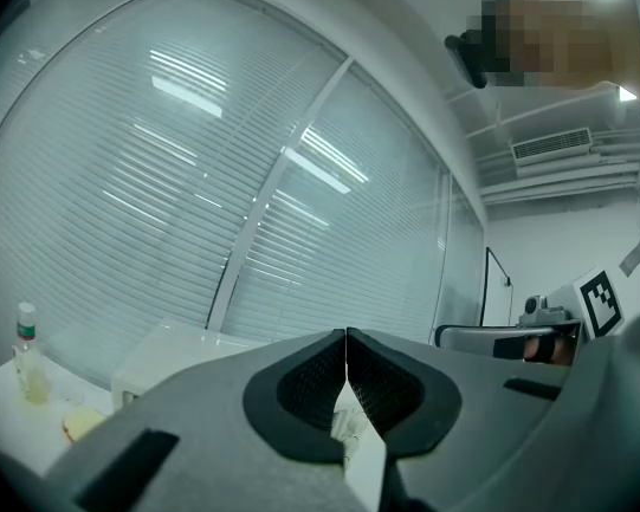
**distance from camera to the surface at column 224, row 198?
Options: 42.1 cm | 29.5 cm**
42.1 cm

**The surface at column 215, row 173 is how far from the surface at column 257, row 326?
Options: 155.5 cm | 298.5 cm | 81.1 cm | 42.2 cm**
42.2 cm

**For the log: distance between the surface at column 257, row 146 and the surface at column 224, row 198?
Options: 8.7 cm | 18.5 cm | 39.4 cm**
18.5 cm

**Which lies at a shorter distance from the camera: the surface at column 215, row 173 or the surface at column 398, row 315?
Options: the surface at column 398, row 315 | the surface at column 215, row 173**
the surface at column 215, row 173

**Depth ordering question: the surface at column 309, row 161 in front of the surface at column 257, row 326 relative to the camera?
Options: No | Yes**
No

**Could you tell me how far apart the surface at column 450, row 108 and the surface at column 309, row 161 really are?
Options: 206.0 cm | 438.1 cm**
206.0 cm

